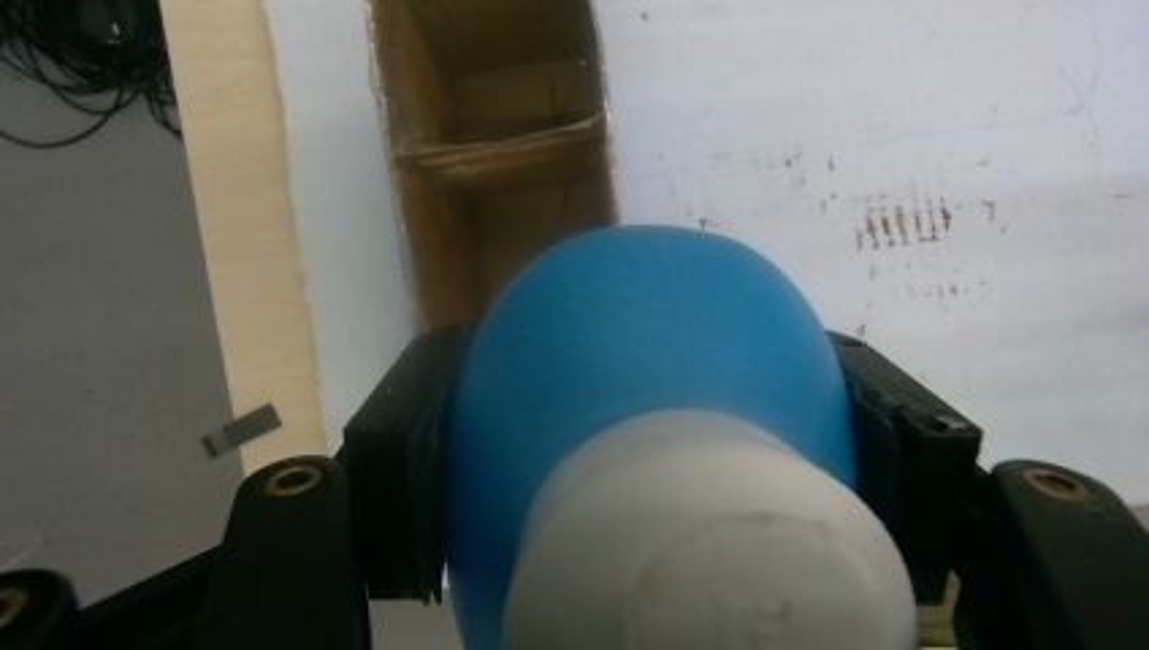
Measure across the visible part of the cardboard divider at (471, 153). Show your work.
True size ≈ 10.3 cm
Edges: (394, 165), (606, 133)
Size in the image = √((606 - 394)² + (165 - 133)²) = 214 px
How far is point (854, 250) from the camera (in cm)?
43.9
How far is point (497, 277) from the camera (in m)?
0.439
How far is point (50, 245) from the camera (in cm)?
112.7
